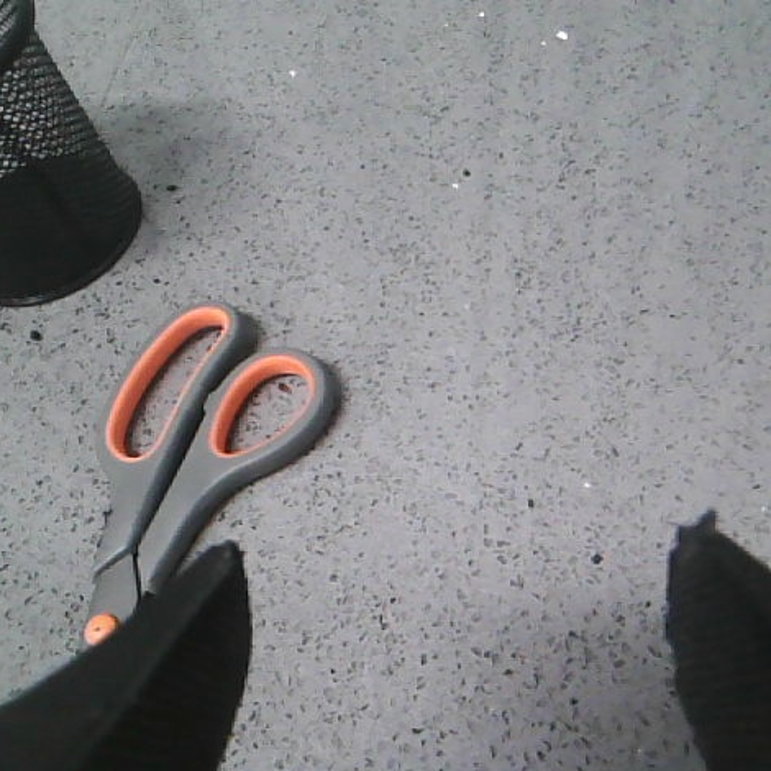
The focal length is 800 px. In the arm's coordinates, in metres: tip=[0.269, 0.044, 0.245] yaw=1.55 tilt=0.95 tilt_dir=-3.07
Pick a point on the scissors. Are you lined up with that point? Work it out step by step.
Scissors: pixel (196, 443)
Where the gripper would land if lowered vertically: (533, 744)
Offset right in the picture: about -0.105 m
Offset up in the picture: about 0.096 m
Picture right, in the arm's axes = (cos(yaw), sin(yaw)) = (cos(1.55), sin(1.55)) = (0.021, 1.000)
Picture up, in the arm's axes = (-sin(yaw), cos(yaw)) = (-1.000, 0.021)
Move = offset right * picture right + offset up * picture up = -0.105 * (0.021, 1.000) + 0.096 * (-1.000, 0.021) = (-0.098, -0.103) m
Goal = tip + move = (0.269, 0.044) + (-0.098, -0.103) = (0.171, -0.059) m
Length of the move = sqrt((-0.098)^2 + (-0.103)^2) = 0.142 m
Lined up (within 0.02 m)? 0.142 >= 0.02, so no
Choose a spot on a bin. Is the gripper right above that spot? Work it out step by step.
Bin: pixel (15, 164)
Where the gripper would land if lowered vertically: (533, 744)
Offset right in the picture: about -0.160 m
Offset up in the picture: about 0.183 m
Picture right, in the arm's axes = (cos(yaw), sin(yaw)) = (cos(1.55), sin(1.55)) = (0.021, 1.000)
Picture up, in the arm's axes = (-sin(yaw), cos(yaw)) = (-1.000, 0.021)
Move = offset right * picture right + offset up * picture up = -0.160 * (0.021, 1.000) + 0.183 * (-1.000, 0.021) = (-0.186, -0.156) m
Goal = tip + move = (0.269, 0.044) + (-0.186, -0.156) = (0.083, -0.112) m
Length of the move = sqrt((-0.186)^2 + (-0.156)^2) = 0.243 m
Lined up (within 0.02 m)? 0.243 >= 0.02, so no
